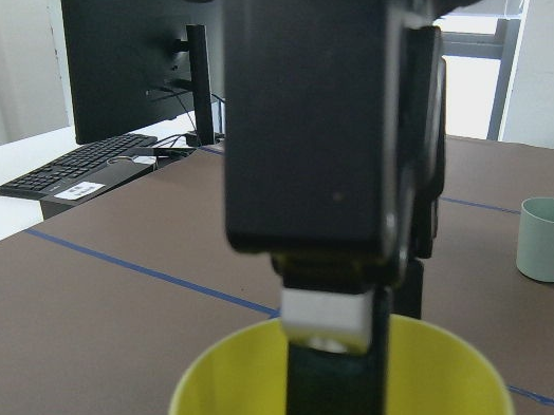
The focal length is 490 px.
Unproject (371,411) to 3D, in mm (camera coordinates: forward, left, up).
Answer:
(123, -24, -52)

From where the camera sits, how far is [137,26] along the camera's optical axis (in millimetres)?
970

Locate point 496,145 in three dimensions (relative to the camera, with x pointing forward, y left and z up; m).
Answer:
(1.060, -0.482, 0.137)

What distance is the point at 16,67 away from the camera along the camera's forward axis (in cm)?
215.3

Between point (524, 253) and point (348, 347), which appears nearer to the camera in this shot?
point (348, 347)

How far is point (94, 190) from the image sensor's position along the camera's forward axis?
2.965ft

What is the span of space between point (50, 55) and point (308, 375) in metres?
2.278

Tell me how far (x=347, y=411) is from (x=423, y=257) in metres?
0.079

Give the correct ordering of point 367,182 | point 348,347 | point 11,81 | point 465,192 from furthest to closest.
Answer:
point 11,81 → point 465,192 → point 348,347 → point 367,182

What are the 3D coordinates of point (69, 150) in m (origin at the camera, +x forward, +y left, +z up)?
(1.297, 0.536, 0.147)

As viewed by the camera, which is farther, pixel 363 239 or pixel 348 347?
pixel 348 347

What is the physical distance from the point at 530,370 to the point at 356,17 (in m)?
0.451

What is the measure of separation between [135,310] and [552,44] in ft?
6.900

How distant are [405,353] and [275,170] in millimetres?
66

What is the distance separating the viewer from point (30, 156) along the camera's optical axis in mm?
1260

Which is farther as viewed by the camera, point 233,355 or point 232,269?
point 232,269

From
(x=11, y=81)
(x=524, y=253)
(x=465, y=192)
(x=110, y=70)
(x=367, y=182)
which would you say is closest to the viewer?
(x=367, y=182)

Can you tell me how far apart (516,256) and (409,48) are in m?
0.586

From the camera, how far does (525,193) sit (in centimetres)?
81.7

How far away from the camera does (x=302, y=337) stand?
11.9 cm

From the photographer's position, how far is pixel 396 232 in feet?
0.329

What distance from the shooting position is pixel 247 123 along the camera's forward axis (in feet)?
0.329

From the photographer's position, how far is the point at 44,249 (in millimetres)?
643
